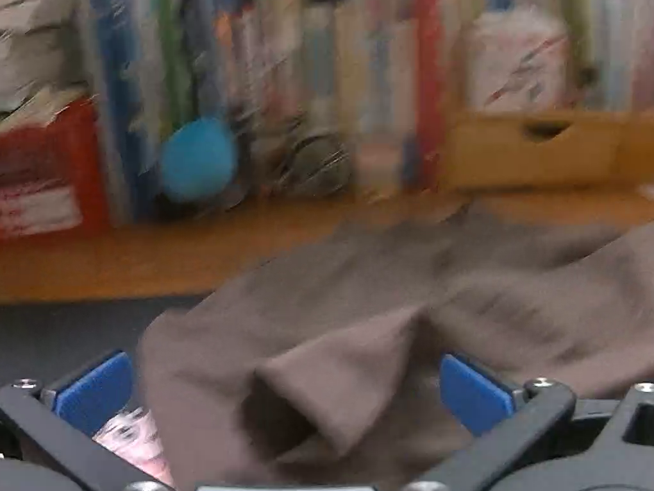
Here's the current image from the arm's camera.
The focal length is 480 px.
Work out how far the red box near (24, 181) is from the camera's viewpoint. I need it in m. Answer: About 0.430 meters
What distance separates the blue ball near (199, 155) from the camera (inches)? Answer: About 17.3 inches
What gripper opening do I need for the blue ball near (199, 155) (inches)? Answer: About 3.0 inches
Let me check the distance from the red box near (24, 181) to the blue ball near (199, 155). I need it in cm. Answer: About 18.5 centimeters
